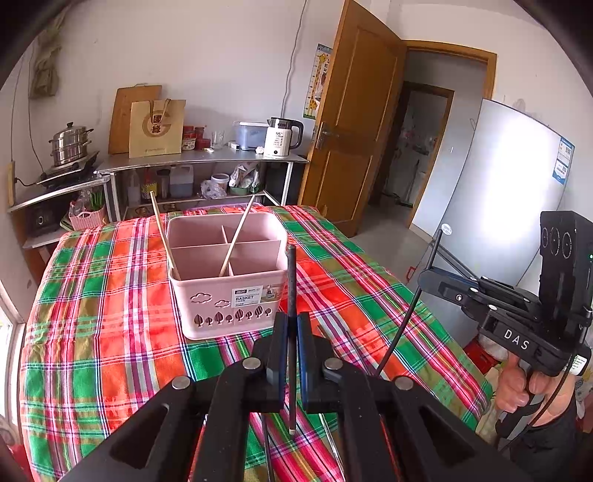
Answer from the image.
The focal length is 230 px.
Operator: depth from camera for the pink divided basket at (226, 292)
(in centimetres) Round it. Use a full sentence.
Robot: The depth of the pink divided basket at (226, 292) is 26 cm.
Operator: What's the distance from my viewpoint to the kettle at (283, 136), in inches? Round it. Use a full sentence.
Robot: Looking through the camera, the kettle at (283, 136) is about 45 in away.
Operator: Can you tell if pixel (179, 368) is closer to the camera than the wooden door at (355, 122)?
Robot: Yep
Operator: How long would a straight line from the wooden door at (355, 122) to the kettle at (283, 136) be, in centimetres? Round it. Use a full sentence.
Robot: In the real scene, the wooden door at (355, 122) and the kettle at (283, 136) are separated by 60 cm, point to point.
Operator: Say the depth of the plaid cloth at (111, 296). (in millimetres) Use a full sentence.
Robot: In this image, the depth of the plaid cloth at (111, 296) is roughly 293 mm.
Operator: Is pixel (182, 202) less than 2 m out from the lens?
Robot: Yep
